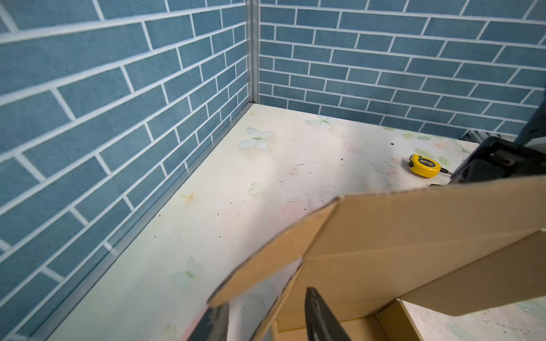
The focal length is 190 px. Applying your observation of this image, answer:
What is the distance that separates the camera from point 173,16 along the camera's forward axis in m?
0.333

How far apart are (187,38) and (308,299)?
466mm

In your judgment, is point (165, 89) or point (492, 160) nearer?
point (492, 160)

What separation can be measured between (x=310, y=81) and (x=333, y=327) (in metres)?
0.729

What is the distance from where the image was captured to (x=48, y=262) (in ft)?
0.801

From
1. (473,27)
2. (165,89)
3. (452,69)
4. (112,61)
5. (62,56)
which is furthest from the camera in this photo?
(452,69)

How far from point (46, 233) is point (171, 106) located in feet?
0.853

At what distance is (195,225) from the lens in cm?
34.6

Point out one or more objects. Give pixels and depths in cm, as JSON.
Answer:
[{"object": "yellow tape measure", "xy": [424, 165], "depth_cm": 44.0}]

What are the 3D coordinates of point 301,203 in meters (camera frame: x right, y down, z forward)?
(0.072, 0.033, 0.387)

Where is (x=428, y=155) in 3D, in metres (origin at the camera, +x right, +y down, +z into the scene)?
(0.441, -0.078, 0.516)

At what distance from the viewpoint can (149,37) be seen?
0.301 m

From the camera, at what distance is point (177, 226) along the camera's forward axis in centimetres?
34.5

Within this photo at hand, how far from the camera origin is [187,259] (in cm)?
30.4

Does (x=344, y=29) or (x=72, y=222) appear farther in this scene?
(x=344, y=29)

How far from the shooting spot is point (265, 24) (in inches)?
23.85

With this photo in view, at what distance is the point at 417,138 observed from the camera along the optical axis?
1.873ft

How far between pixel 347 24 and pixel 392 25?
0.116 m
